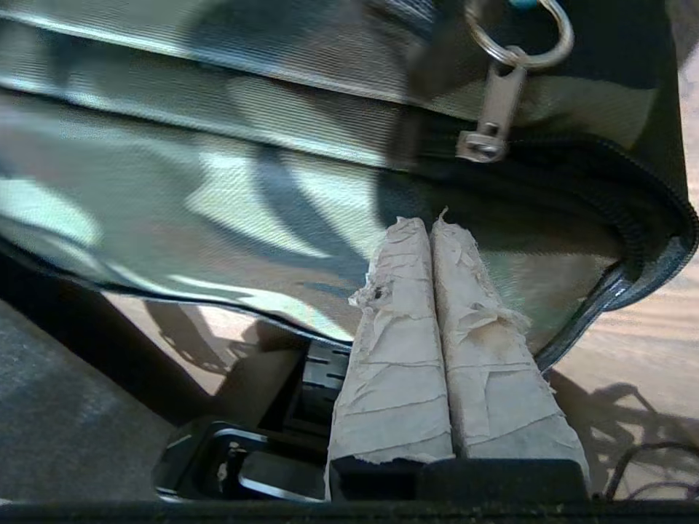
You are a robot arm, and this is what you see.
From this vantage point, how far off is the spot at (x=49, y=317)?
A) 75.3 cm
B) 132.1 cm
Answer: A
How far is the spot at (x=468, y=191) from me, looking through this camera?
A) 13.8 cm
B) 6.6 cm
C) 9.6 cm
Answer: A
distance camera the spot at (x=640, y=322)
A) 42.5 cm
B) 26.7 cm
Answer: A
